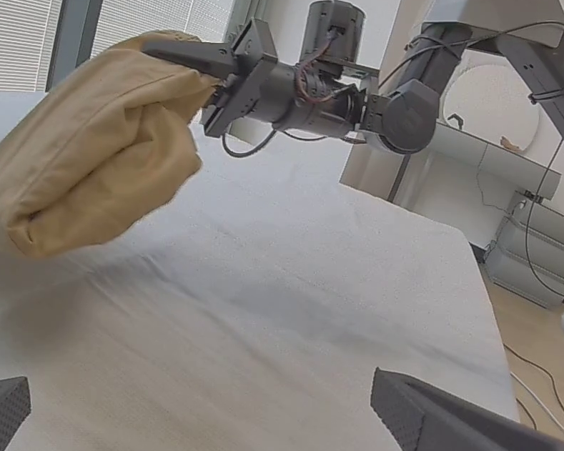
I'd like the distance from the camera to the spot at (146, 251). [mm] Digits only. 423
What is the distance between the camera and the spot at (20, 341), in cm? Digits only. 23.2
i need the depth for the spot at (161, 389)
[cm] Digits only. 26.1
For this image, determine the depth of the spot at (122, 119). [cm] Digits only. 21.1
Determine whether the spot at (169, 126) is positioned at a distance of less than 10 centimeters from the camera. No
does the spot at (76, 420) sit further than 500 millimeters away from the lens No
